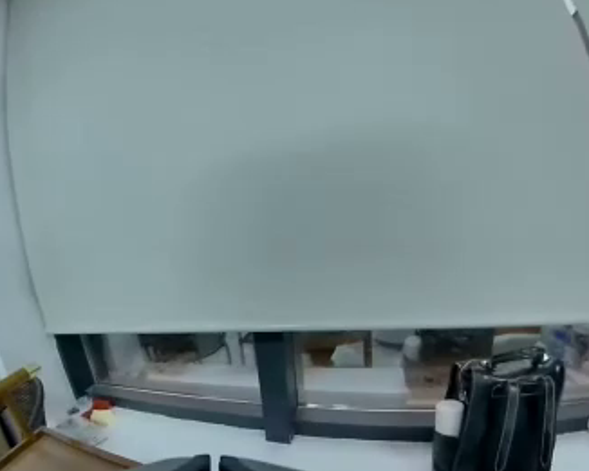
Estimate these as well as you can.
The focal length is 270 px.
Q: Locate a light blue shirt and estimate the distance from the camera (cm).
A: I can't see the light blue shirt here.
